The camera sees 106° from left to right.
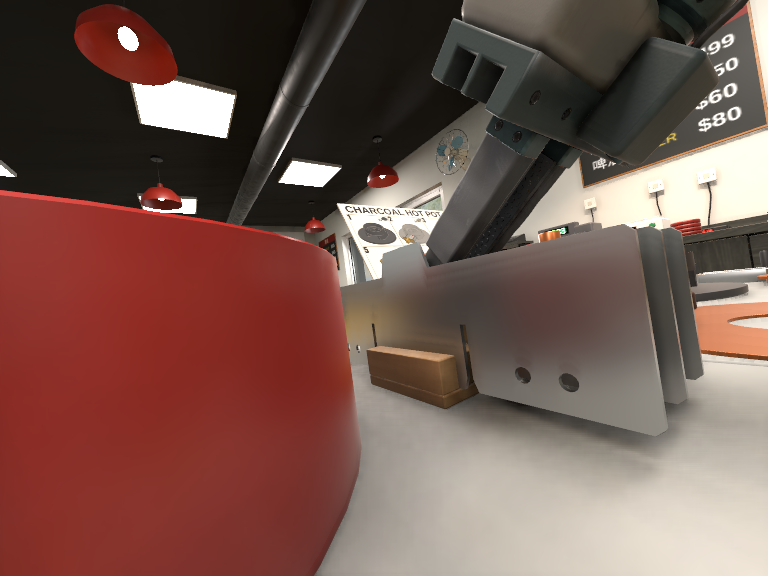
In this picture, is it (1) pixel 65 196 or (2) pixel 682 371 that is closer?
(2) pixel 682 371

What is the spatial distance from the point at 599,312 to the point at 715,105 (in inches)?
96.51

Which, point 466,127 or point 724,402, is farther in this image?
point 466,127

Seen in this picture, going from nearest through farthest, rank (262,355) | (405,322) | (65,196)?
(262,355)
(405,322)
(65,196)

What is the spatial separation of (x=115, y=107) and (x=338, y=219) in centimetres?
335.6

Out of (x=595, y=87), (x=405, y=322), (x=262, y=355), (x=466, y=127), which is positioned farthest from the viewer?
(x=466, y=127)

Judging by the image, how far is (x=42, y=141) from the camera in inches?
95.45

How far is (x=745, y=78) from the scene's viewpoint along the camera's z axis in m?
1.466

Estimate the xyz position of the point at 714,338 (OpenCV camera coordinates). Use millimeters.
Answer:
(244, 37, 212)

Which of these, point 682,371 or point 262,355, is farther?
point 682,371

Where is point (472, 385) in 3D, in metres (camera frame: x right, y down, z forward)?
(0.054, 0.059, 0.175)

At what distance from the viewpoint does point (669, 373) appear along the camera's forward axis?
11.9cm

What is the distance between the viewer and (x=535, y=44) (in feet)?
0.299

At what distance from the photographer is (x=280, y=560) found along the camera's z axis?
64mm

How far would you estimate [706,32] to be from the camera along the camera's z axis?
10.2cm

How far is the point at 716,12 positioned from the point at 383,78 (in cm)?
265.2

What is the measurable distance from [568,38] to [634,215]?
243.0 centimetres

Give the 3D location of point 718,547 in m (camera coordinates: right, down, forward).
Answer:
(0.078, 0.061, 0.067)

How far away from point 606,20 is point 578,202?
2529 millimetres

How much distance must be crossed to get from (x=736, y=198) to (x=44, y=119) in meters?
4.586

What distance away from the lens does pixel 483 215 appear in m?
0.160

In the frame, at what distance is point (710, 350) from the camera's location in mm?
189

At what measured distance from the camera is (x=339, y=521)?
8.9 centimetres
